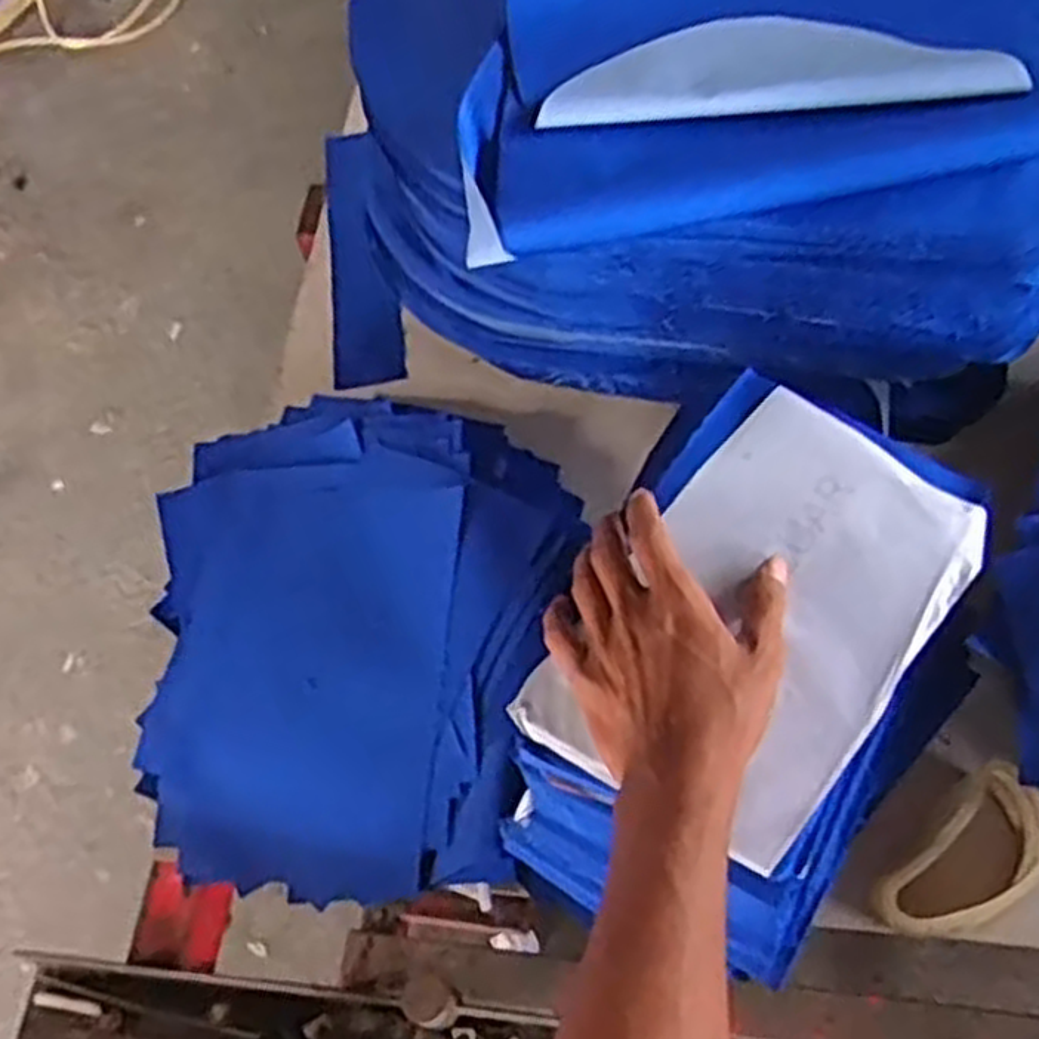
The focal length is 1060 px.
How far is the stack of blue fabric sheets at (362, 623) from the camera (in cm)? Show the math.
Edges: (362, 398), (362, 905)
Physical size ~ 32.9 cm
Size in the image = 905 - 398 = 507 px
Depth = focal length * physical size / size in the image = 1060 * 32.9 / 507 = 68.8 cm
